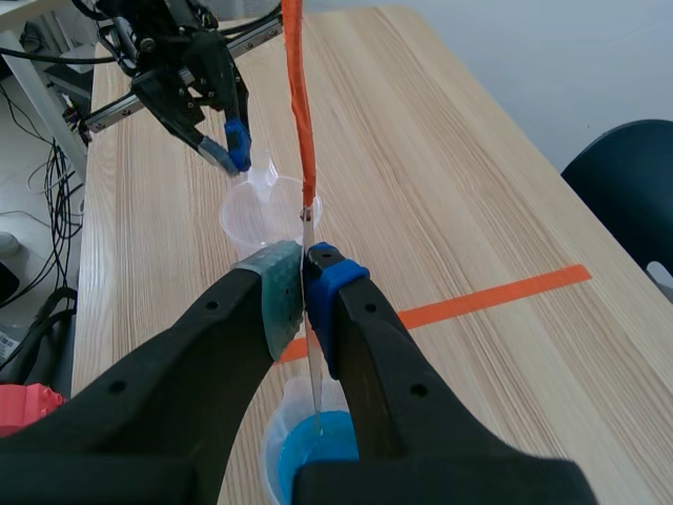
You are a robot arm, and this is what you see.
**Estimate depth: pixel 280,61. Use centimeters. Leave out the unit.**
69.9

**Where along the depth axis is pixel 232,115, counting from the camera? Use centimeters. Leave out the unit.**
27.8

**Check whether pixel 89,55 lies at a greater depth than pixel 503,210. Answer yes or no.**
Yes

